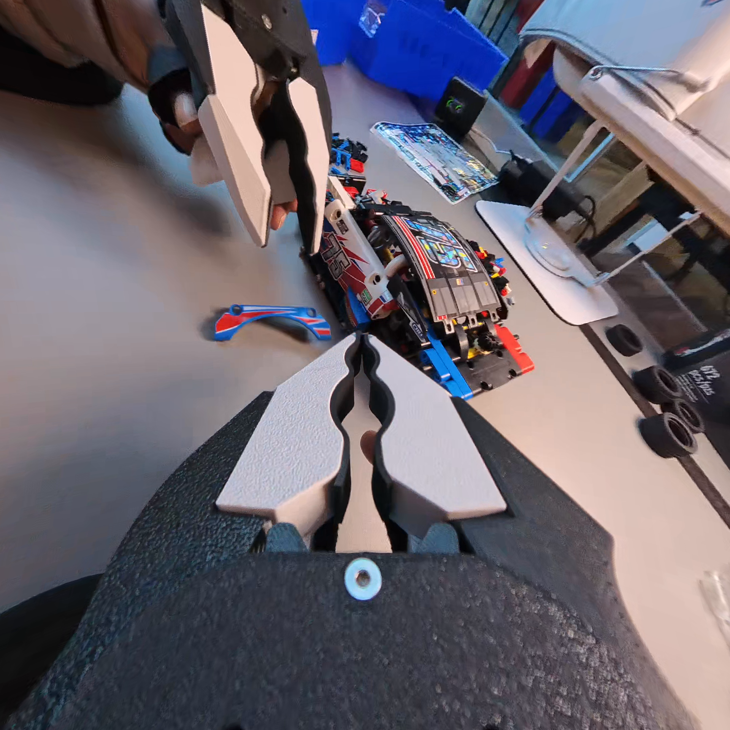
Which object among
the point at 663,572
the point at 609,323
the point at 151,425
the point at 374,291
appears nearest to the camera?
the point at 151,425

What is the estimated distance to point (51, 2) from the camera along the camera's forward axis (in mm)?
175

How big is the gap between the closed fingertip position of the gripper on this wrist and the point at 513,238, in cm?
38.2

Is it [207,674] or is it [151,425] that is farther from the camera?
[151,425]

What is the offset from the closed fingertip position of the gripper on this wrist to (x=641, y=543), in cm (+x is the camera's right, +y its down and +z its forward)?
(21.8, 15.5, 8.9)

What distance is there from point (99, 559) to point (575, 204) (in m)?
0.660

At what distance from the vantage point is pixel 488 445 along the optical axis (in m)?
0.079

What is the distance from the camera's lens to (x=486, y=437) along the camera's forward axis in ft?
0.266

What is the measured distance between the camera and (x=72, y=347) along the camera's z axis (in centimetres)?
15.9

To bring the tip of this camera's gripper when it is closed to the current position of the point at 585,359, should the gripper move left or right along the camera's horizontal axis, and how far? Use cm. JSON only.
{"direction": "right", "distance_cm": 25.2}

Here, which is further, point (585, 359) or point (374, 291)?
point (585, 359)

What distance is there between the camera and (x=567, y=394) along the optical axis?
303 mm

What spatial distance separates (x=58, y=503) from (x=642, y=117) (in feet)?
1.679

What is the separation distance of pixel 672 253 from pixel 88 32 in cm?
435.8

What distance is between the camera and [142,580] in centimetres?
5.3

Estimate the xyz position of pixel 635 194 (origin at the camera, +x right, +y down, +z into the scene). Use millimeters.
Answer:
(1695, -1068, 1922)

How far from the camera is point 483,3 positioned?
3.927 metres

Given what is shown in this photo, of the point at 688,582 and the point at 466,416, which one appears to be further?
the point at 688,582

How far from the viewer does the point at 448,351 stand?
7.77 inches

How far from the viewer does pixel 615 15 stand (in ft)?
0.965

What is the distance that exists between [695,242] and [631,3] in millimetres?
1454

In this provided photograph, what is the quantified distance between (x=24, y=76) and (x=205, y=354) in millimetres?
257

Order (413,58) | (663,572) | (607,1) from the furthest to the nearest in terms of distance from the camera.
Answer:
(413,58)
(607,1)
(663,572)

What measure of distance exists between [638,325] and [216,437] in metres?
0.590

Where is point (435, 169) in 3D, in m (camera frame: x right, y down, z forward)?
(0.101, -0.280, 0.438)

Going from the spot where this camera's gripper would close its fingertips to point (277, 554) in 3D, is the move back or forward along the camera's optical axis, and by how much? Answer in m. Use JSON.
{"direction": "back", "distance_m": 0.100}

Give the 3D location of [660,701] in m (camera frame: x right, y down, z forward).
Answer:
(0.040, 0.045, 0.041)
